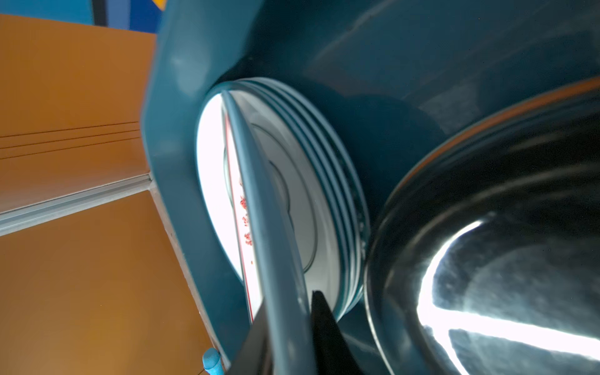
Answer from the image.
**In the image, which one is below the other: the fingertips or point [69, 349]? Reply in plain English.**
In the image, point [69, 349] is below the fingertips.

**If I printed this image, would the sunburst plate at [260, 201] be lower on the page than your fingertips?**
No.

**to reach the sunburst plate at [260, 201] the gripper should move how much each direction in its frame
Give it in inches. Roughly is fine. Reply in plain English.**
0 in left, 2 in up and 0 in forward, relative to the hand.

